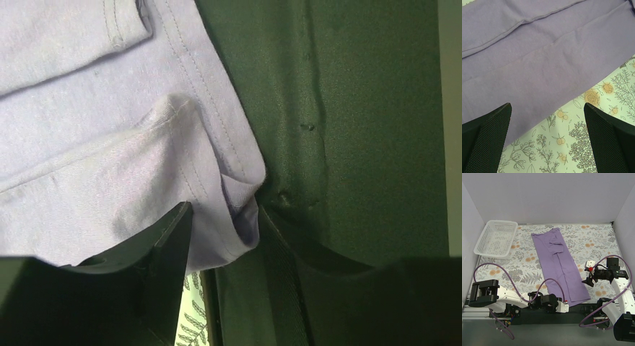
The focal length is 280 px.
What is the fingertip distance to the shirt near (109,144)?
(A) 10.6 cm
(B) 7.4 cm
=> (B) 7.4 cm
